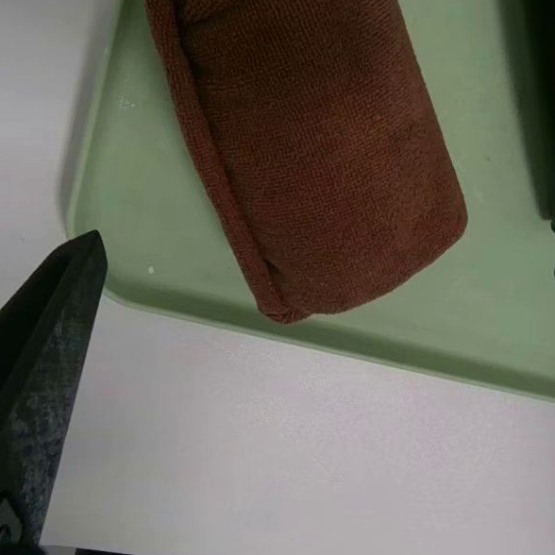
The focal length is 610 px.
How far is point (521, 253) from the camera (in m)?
0.271
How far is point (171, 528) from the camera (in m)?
0.300
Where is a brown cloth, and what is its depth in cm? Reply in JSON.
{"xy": [277, 23], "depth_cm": 16.1}
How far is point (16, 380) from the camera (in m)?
0.082
